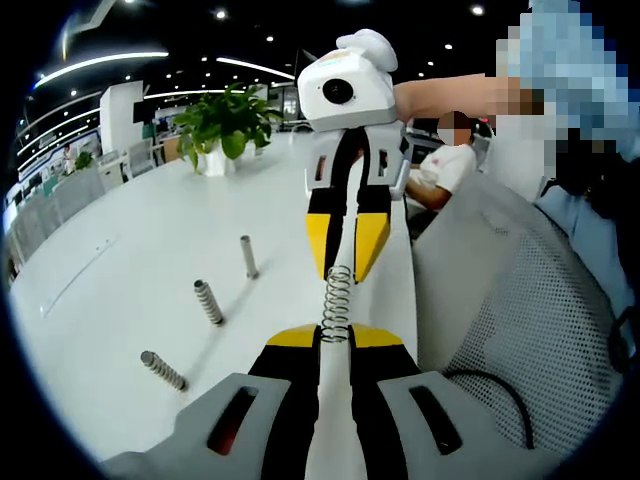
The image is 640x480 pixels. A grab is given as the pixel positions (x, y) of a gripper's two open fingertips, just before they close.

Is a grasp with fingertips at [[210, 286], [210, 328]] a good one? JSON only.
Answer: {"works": true}

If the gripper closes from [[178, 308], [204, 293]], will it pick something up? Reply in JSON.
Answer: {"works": false, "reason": "slips"}

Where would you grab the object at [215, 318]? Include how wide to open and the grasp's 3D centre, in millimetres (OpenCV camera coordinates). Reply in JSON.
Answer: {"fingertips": [[205, 327], [216, 287]], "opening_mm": 51, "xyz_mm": [-114, 70, 174]}

